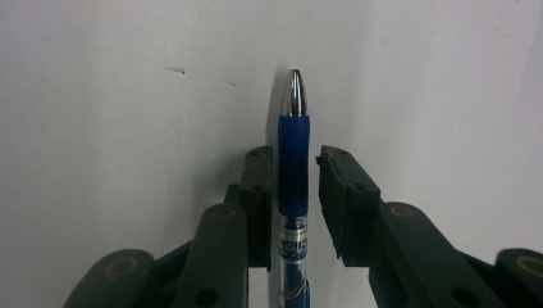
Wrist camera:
front-most of the pen near [293, 173], the surface at [518, 42]: the pen near [293, 173]
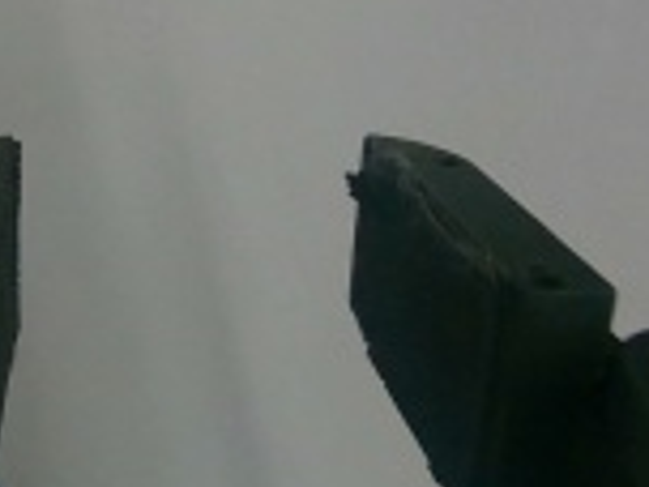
front-most of the surface at [612, 96], the surface at [313, 14]: the surface at [313, 14]
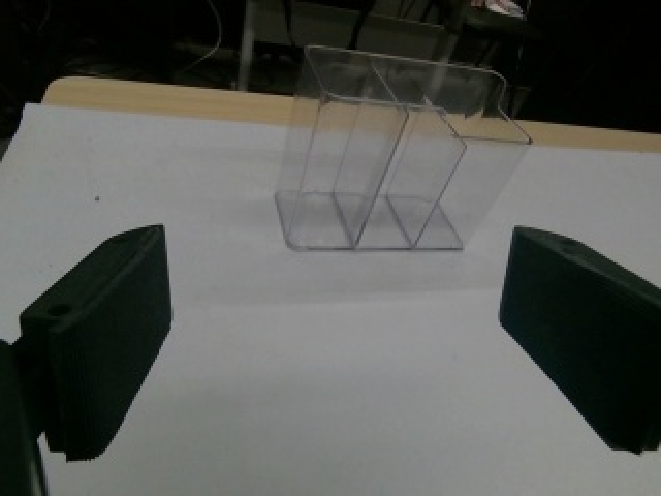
front-most of the surface at [83, 391], the surface at [517, 439]: the surface at [83, 391]
